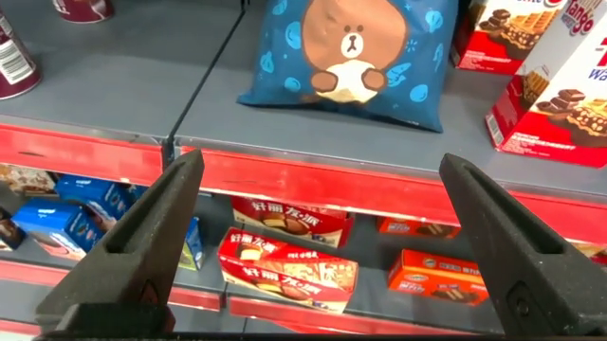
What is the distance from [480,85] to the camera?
376mm

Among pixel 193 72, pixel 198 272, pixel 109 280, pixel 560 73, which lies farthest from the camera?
pixel 198 272

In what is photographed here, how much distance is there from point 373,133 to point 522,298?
236 mm

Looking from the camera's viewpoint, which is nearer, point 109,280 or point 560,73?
point 109,280

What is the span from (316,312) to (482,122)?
456 millimetres

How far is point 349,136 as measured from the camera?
29.6 centimetres

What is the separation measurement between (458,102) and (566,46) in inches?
4.90

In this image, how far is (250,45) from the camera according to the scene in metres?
0.400

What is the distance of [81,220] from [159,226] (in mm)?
619

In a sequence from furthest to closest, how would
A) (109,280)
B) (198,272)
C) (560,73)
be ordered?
(198,272) > (560,73) > (109,280)

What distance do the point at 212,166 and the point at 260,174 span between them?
4.5 centimetres

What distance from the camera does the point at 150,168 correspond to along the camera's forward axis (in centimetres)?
29.6

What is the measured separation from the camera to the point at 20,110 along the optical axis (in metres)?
0.295

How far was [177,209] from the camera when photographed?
0.095 metres

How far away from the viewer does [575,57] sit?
0.728 feet

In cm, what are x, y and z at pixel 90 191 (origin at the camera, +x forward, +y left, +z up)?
(58.8, 41.1, -3.8)

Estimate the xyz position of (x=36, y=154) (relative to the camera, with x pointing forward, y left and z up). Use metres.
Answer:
(0.298, 0.262, 0.018)

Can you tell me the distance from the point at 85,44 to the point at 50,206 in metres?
0.344

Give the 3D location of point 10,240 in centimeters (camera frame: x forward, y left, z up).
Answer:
(60.8, 58.5, -13.5)

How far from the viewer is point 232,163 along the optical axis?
281mm

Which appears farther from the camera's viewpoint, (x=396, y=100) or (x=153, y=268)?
(x=396, y=100)

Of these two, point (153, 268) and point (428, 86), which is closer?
point (153, 268)

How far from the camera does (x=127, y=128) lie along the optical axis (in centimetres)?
29.0
